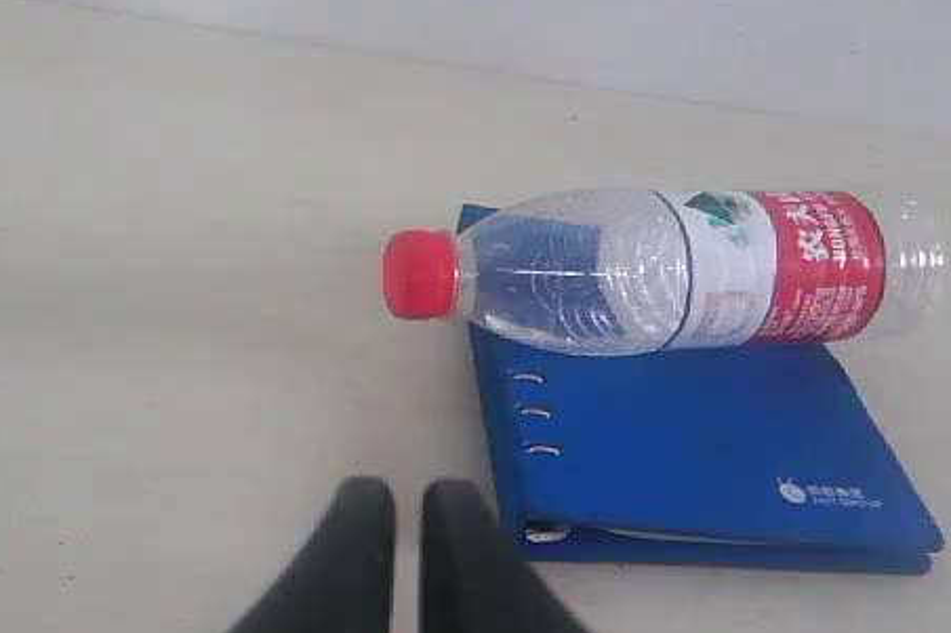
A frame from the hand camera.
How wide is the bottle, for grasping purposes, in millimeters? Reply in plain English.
Around 52mm, I'd say.
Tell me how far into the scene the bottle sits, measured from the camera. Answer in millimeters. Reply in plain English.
It's about 326mm away.
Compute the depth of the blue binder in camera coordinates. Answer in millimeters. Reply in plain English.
Around 374mm.
